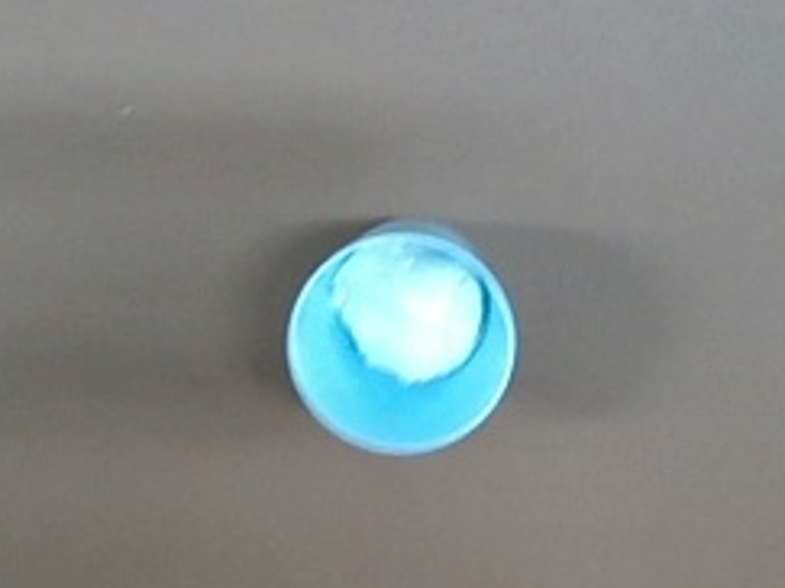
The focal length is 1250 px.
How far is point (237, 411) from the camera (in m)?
0.516
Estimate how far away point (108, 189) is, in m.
0.493
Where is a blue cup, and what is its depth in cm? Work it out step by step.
Position in the image: (389, 408)
Edge pixels: (324, 263), (484, 423)
Size in the image = √((484 − 324)² + (423 − 263)²) = 226 px
Actual size ≈ 8.7 cm
Depth = focal length × actual size ÷ size in the image = 1250 × 8.7 ÷ 226 = 48.1 cm
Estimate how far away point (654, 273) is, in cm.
49.2
